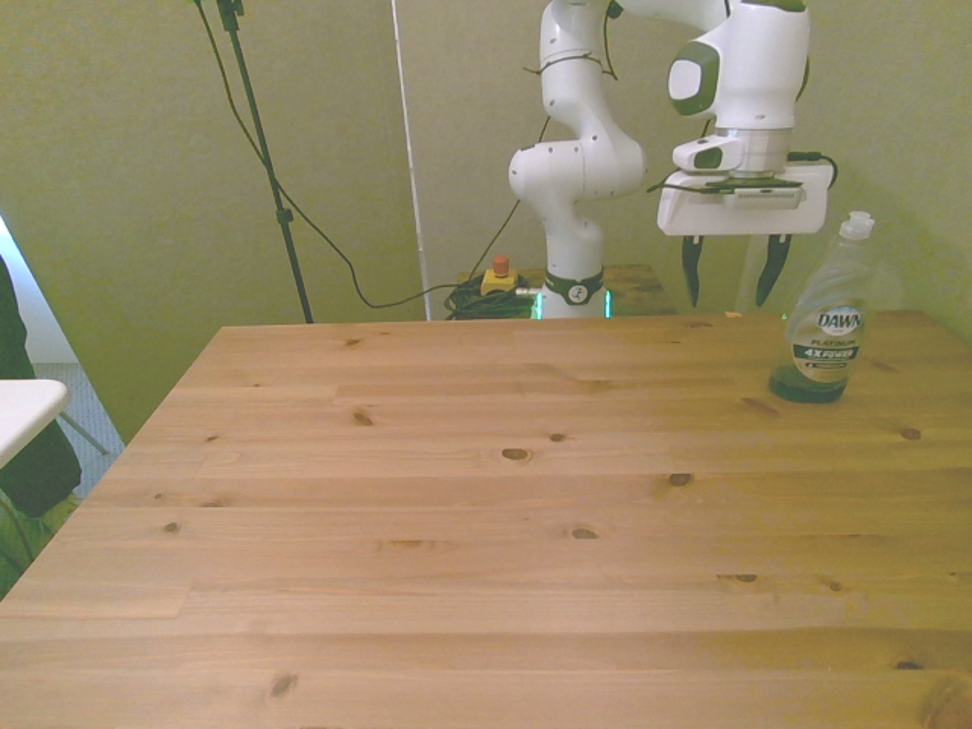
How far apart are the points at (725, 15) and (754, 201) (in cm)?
28.4
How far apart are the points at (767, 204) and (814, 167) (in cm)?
6.5
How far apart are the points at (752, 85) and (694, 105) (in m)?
0.082
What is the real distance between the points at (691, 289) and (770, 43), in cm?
28.6
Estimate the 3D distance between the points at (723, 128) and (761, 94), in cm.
5.1
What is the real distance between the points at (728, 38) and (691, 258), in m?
0.249
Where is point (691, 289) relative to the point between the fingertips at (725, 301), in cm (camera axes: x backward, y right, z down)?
1.5, -5.0, -1.4
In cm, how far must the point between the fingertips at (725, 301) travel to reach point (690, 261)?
8.1
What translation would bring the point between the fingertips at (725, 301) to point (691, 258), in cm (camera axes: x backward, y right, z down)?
3.3, -5.6, -5.1
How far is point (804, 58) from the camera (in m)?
0.632
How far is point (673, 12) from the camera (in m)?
0.837
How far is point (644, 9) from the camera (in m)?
0.839
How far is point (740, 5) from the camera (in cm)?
64.3
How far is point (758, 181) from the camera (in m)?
0.693
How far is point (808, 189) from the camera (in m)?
0.707
